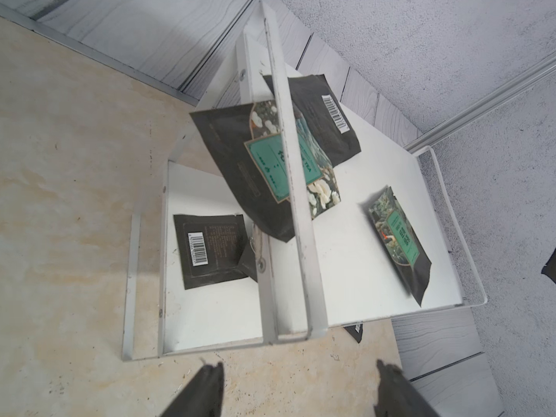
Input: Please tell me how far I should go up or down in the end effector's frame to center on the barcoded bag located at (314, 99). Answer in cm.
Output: 7.7 cm up
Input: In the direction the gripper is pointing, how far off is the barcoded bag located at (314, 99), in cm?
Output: about 17.7 cm
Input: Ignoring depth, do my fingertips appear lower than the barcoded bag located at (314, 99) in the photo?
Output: yes
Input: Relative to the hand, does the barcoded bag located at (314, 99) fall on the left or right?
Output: right
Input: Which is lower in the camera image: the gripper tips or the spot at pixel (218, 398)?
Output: the spot at pixel (218, 398)
